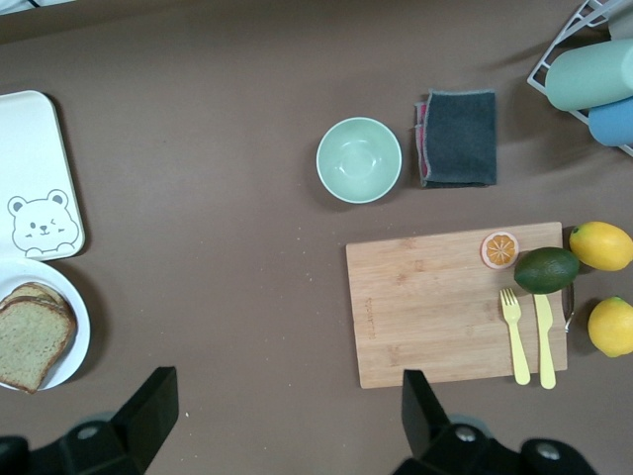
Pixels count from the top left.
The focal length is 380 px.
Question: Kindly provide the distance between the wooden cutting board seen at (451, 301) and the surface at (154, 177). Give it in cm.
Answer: 51 centimetres

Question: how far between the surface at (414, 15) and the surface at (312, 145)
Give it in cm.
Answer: 25 centimetres

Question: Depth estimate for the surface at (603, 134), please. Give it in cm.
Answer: 50 centimetres

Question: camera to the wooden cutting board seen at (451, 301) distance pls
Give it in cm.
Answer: 60 centimetres

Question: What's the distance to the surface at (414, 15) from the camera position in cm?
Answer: 57 centimetres

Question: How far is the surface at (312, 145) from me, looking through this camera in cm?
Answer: 60 centimetres

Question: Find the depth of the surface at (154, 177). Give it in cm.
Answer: 61 centimetres

